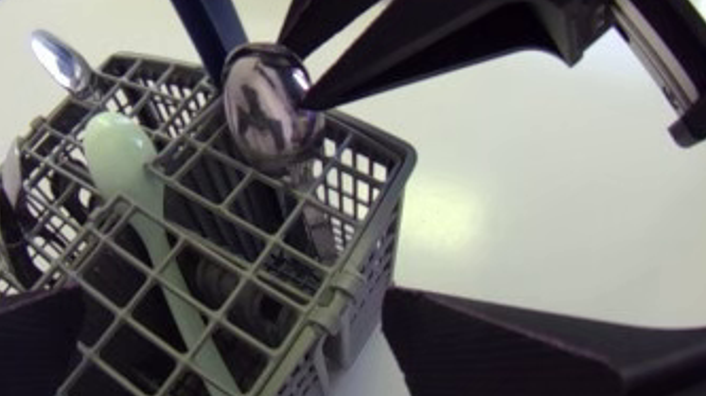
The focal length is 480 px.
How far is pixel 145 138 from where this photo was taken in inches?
5.64

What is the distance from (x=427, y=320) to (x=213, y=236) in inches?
3.20

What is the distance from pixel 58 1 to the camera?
1.521ft

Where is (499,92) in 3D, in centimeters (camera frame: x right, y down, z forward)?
(10.9, -7.4, 33.3)

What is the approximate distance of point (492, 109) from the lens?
32.5 cm

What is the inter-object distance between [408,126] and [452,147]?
34 mm

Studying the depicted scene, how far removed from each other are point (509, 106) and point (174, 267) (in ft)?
0.877

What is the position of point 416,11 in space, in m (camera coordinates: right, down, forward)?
(0.017, -0.044, 0.110)

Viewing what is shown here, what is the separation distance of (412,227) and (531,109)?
0.131 metres

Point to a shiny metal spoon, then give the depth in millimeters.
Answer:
(268, 109), 133 millimeters

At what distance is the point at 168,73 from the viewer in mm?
179

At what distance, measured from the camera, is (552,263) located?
260 mm

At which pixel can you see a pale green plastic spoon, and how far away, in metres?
[130,170], 0.138 metres

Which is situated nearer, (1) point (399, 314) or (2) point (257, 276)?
(1) point (399, 314)

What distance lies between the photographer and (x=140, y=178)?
0.459 feet

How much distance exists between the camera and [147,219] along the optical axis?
138mm

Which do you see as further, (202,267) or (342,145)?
(342,145)

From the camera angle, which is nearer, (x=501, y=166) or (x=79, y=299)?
(x=79, y=299)

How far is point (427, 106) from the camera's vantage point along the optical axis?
0.328 metres
